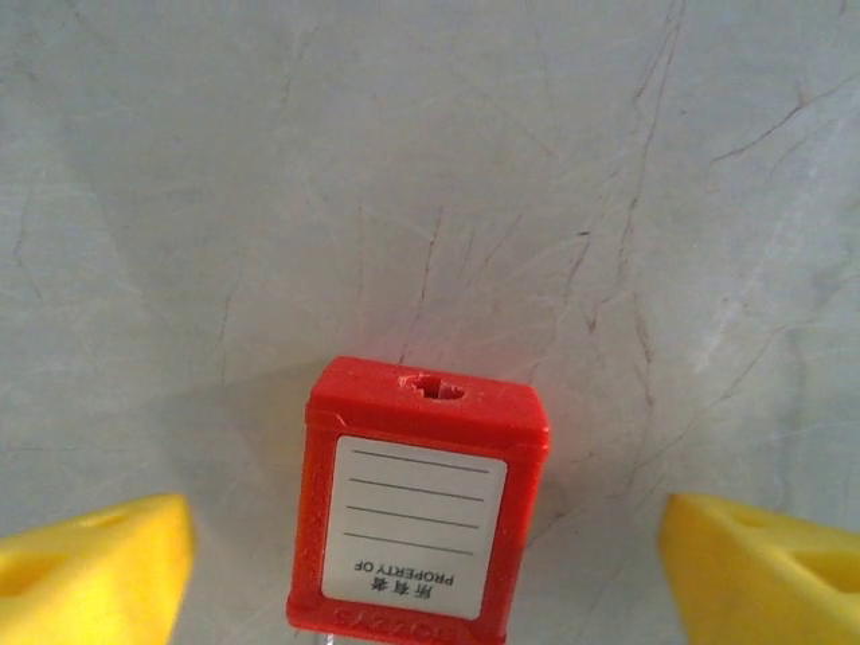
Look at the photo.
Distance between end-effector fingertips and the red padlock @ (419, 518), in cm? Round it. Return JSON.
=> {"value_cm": 1}
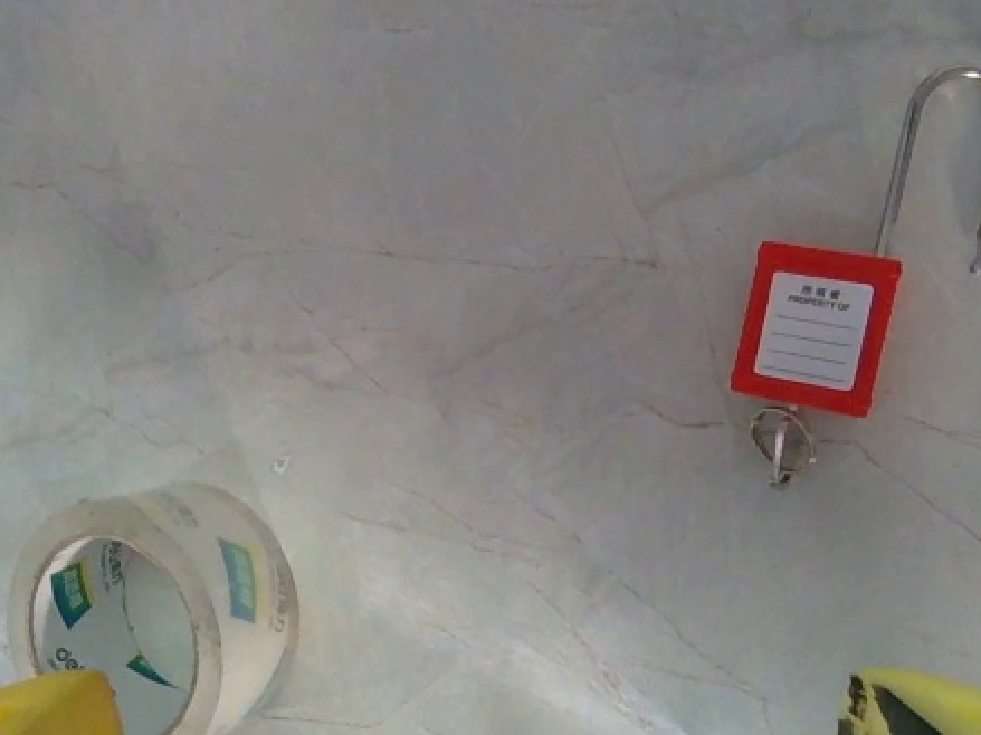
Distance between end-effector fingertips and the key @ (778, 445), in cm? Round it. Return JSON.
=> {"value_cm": 19}
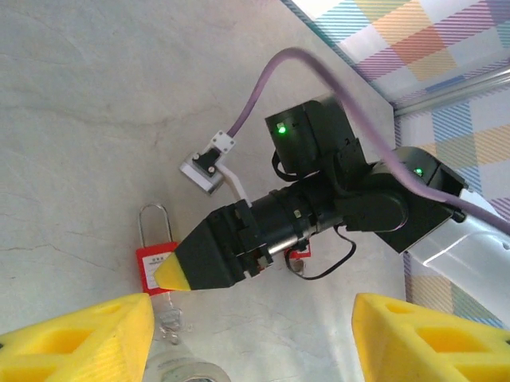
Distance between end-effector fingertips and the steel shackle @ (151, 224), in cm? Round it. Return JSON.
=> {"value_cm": 25}
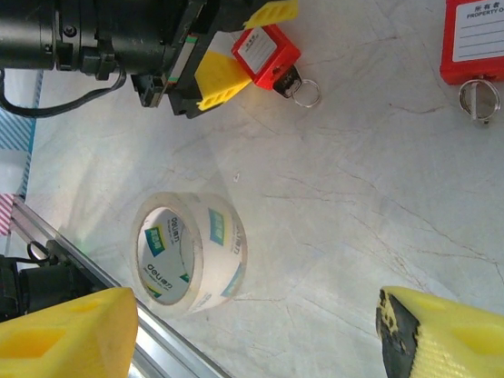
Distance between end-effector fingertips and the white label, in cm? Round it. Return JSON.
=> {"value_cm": 18}
